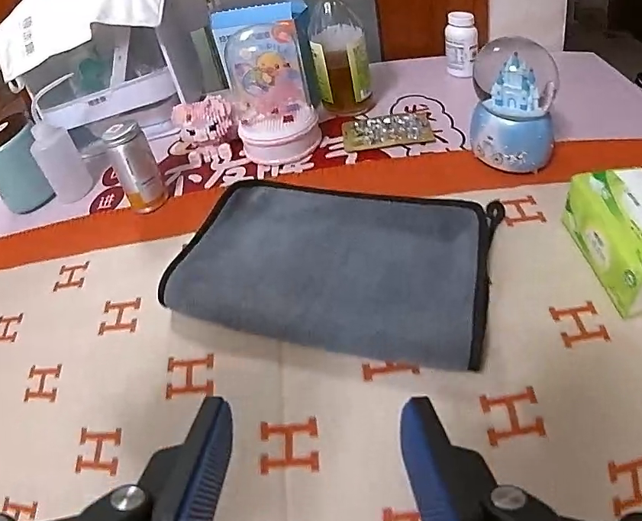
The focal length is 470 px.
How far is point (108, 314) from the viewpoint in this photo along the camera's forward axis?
0.462 m

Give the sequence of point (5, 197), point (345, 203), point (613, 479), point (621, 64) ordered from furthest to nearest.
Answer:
point (621, 64) > point (5, 197) > point (345, 203) > point (613, 479)

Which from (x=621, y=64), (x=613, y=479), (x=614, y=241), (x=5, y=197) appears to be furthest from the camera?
(x=621, y=64)

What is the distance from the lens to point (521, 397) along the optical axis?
33.3 cm

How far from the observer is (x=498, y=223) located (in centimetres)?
45.9

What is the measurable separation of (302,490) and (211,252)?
25.3cm

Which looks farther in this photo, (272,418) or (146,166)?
(146,166)

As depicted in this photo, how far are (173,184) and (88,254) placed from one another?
148 mm

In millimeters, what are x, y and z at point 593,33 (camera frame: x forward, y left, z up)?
(2547, -1871, 1594)

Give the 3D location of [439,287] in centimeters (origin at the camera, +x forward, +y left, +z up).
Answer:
(40.0, -10.3, -2.3)

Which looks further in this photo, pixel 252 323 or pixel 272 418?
pixel 252 323

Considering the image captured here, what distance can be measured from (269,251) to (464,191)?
0.737 feet

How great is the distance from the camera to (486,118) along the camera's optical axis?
1.586 ft

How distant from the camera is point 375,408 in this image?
350 millimetres

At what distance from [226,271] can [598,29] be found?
133.86 inches

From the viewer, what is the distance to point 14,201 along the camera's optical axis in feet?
2.017

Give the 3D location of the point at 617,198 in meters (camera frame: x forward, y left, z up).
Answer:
(0.367, -0.274, 0.061)

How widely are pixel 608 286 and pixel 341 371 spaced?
0.844 ft

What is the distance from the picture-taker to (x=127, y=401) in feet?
1.269

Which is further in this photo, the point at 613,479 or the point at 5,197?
the point at 5,197

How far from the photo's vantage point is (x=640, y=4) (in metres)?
2.229

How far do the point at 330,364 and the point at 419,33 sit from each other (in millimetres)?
631

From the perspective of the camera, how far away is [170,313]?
45.0cm
